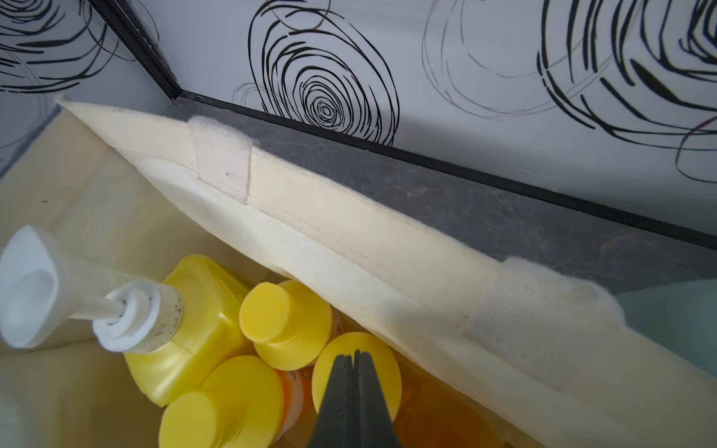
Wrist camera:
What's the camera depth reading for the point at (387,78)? 39.3 centimetres
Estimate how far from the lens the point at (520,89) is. 32.3 centimetres
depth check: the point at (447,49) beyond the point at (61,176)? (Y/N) Y
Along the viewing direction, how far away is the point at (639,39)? 24.3 centimetres
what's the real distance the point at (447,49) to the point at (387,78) 9.6 centimetres
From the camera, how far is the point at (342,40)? 37.7 centimetres
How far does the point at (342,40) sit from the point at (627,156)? 41.8 centimetres
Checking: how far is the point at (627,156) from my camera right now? 32.9 centimetres
